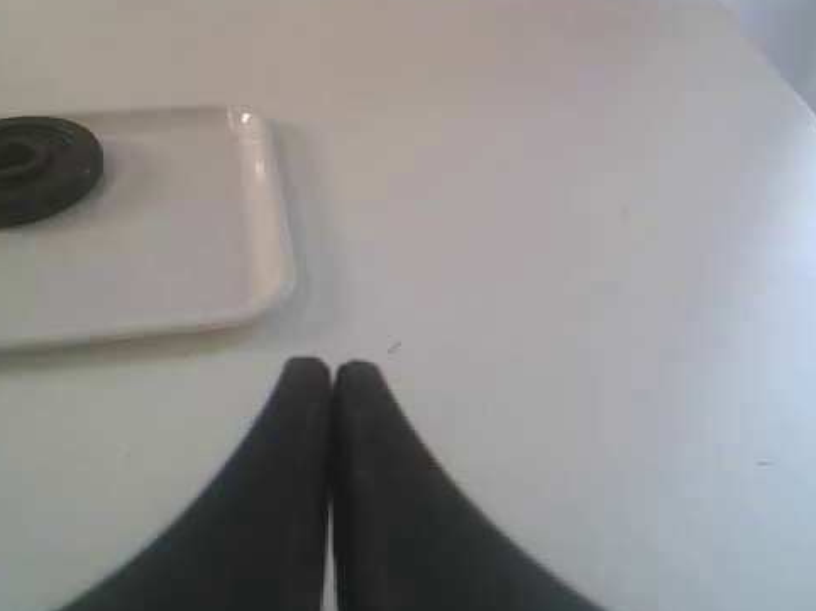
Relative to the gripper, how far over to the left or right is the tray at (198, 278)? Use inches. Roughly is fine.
left: 2

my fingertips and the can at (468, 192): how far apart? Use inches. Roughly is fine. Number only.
Can not found.

